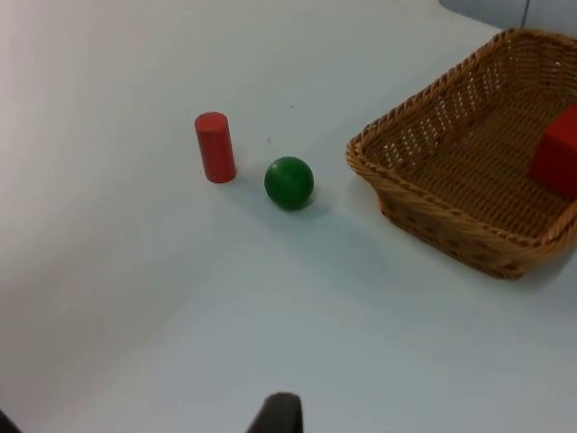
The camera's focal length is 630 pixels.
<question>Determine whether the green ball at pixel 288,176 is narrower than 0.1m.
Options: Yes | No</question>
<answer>Yes</answer>
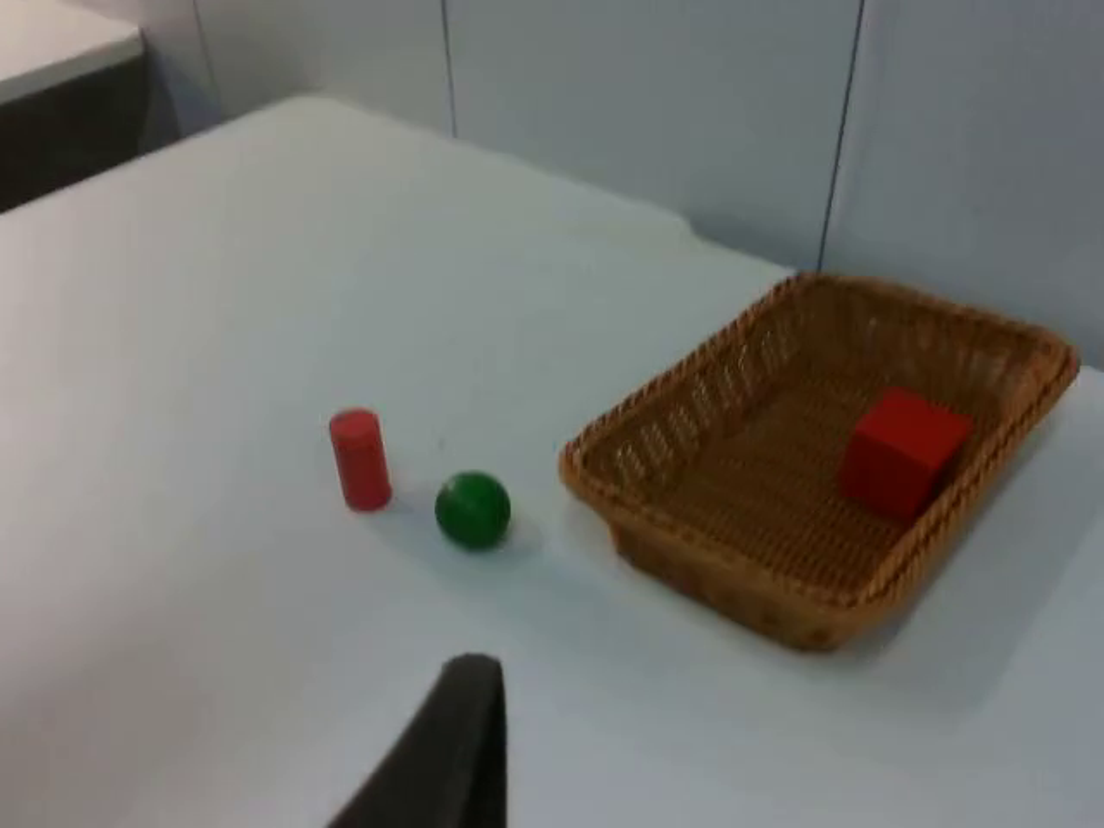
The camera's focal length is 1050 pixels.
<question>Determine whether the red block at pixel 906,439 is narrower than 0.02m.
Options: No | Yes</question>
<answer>No</answer>
